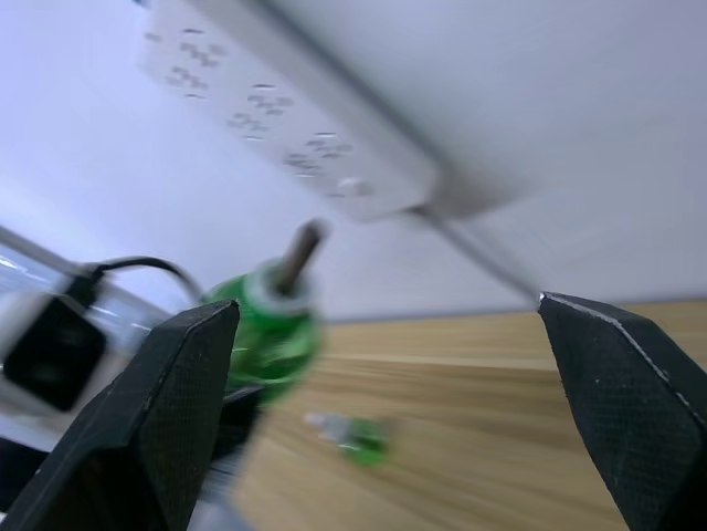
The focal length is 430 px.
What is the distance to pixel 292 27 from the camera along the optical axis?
0.695ft

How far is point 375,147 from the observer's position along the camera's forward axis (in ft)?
0.743

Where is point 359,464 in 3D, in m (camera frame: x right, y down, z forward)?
(0.005, 0.208, 0.448)

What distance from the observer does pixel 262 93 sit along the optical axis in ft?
0.709

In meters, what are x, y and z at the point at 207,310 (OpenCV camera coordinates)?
(-0.031, 0.010, 0.090)

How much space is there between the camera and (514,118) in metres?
0.229

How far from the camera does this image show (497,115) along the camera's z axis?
23.1 cm

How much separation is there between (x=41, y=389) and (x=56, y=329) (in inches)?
0.96

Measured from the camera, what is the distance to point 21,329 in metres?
0.166

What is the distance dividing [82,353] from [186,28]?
153 millimetres

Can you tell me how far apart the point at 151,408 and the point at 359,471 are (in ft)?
1.398

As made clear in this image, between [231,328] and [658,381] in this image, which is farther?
[231,328]

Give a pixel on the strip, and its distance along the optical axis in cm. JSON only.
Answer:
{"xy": [288, 123], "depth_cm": 22.8}

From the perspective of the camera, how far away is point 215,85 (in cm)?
22.2

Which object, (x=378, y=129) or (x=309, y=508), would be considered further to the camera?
(x=309, y=508)

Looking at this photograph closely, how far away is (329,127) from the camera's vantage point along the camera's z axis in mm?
222

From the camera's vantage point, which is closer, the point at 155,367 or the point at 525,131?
the point at 155,367

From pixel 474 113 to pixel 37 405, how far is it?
245 millimetres

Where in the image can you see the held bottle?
(271, 321)
